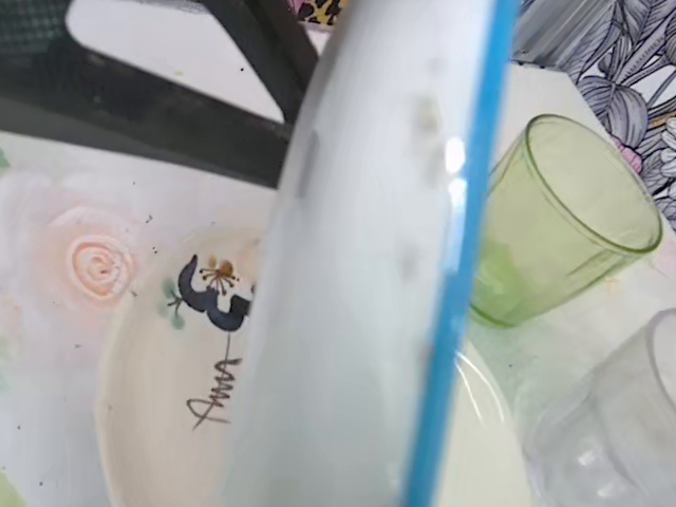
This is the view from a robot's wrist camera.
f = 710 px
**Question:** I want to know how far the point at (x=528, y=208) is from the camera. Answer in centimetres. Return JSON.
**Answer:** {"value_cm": 35.8}

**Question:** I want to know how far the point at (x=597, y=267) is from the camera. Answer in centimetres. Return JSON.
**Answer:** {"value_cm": 36.3}

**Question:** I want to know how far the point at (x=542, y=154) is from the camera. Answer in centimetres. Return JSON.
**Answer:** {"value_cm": 40.3}

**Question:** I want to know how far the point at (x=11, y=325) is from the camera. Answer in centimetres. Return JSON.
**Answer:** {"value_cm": 26.9}

